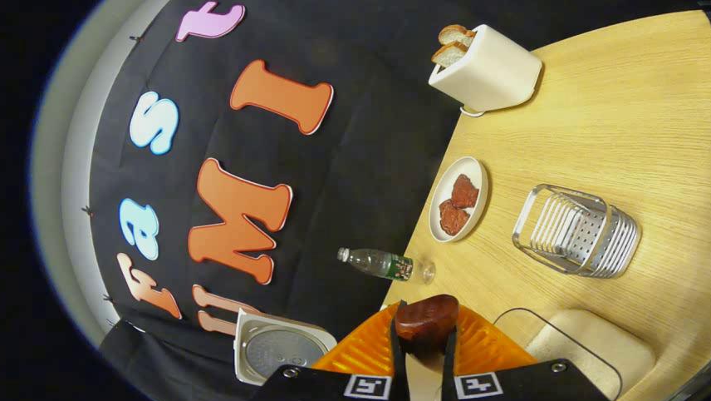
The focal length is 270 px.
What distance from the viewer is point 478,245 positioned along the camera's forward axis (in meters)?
0.448

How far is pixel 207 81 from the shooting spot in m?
0.647

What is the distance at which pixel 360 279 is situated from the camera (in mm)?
831

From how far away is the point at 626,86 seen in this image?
0.168 meters

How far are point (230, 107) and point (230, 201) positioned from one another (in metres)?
0.303

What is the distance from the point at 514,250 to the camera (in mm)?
344

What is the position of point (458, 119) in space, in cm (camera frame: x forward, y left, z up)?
(72.4, -30.1, 27.9)

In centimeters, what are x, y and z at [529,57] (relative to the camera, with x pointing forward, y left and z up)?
(32.8, -28.9, 28.7)

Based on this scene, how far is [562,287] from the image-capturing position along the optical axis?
0.231 meters

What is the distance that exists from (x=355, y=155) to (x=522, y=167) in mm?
459

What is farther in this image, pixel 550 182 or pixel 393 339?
pixel 550 182

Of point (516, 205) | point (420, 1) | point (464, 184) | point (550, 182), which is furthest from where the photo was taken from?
point (420, 1)

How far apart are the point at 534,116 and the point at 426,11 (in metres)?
0.576

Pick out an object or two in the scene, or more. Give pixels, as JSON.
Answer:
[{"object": "wire chopstick holder", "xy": [578, 231]}]

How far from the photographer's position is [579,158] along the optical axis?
9.93 inches

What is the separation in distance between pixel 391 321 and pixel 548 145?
15.05 inches

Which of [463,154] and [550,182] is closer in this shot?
[550,182]

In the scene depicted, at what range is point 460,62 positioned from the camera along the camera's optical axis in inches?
13.98
